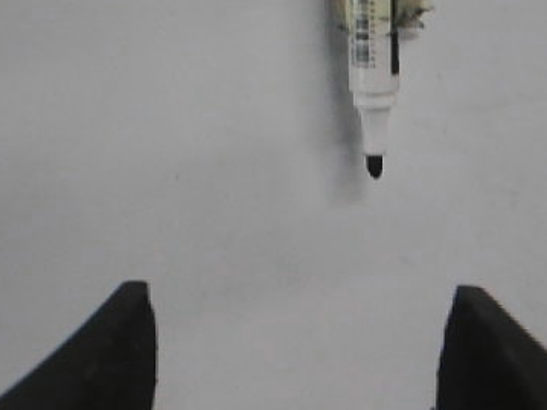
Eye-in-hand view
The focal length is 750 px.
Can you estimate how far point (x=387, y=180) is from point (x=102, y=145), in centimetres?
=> 8.9
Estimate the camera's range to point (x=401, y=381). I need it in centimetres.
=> 25.6
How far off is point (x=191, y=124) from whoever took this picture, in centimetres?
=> 22.9
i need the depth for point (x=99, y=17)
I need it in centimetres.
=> 21.9
